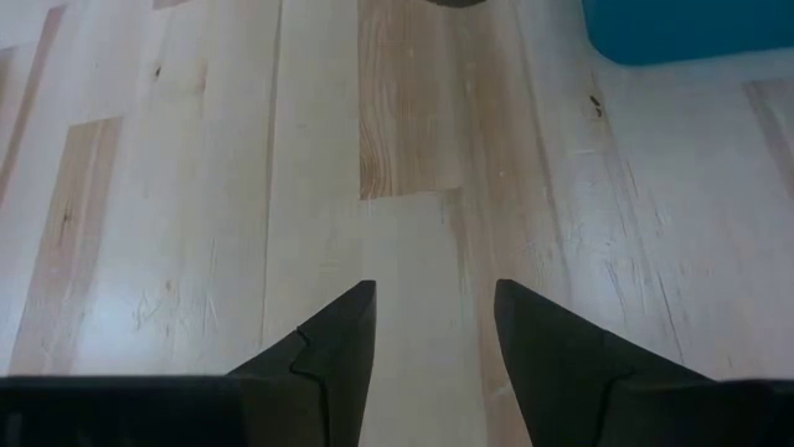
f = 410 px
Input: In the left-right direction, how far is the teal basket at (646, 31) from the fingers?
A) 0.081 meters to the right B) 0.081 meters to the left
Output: A) 0.081 meters to the right
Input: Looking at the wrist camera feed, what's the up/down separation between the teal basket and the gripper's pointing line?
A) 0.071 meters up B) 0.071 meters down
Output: A) 0.071 meters up
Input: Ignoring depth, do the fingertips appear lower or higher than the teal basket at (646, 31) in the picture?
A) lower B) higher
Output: A) lower
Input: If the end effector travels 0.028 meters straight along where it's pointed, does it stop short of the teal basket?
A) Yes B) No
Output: A) Yes
